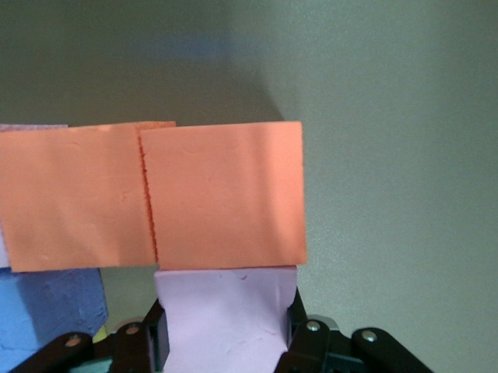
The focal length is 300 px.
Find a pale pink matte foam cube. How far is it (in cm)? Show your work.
Position in the image: (226, 318)
Endpoints: (167, 322), (287, 319)
Apparent size = sqrt((287 - 167)^2 + (322 - 319)^2) = 120 px
True size: about 5.1 cm
Depth = focal length * true size / apparent size = 300 * 5.1 / 120 = 12.8 cm
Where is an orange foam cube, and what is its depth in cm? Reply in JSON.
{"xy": [222, 193], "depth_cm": 12.1}
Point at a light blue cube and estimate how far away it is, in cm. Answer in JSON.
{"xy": [46, 315], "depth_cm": 13.7}
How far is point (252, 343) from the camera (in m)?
0.128
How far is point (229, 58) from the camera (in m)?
0.164
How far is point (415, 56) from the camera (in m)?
0.164
